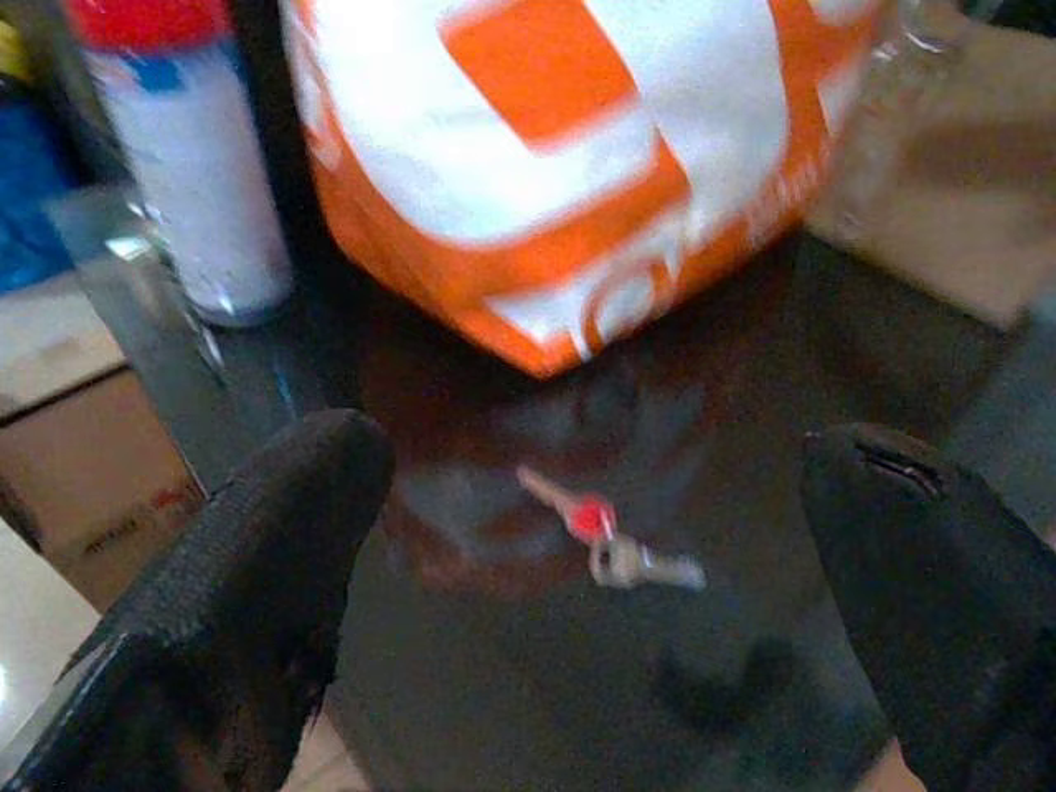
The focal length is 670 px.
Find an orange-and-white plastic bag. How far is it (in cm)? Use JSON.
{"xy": [545, 169], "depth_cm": 27.6}
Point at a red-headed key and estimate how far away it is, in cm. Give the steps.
Pixel: (588, 515)
Endpoints: (522, 484), (616, 532)
Span in the image = √((616 - 522)² + (532 - 484)²) = 106 px
Real span ≈ 4.9 cm
Distance = focal length × real span / span in the image = 670 × 4.9 / 106 = 31.0 cm
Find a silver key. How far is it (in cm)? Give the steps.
Pixel: (621, 561)
Endpoints: (589, 561), (698, 563)
Span in the image = √((698 - 589)² + (563 - 561)²) = 109 px
Real span ≈ 4.7 cm
Distance = focal length × real span / span in the image = 670 × 4.7 / 109 = 28.9 cm
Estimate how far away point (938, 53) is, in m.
0.37
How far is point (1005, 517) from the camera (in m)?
0.07
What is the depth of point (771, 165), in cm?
35.2
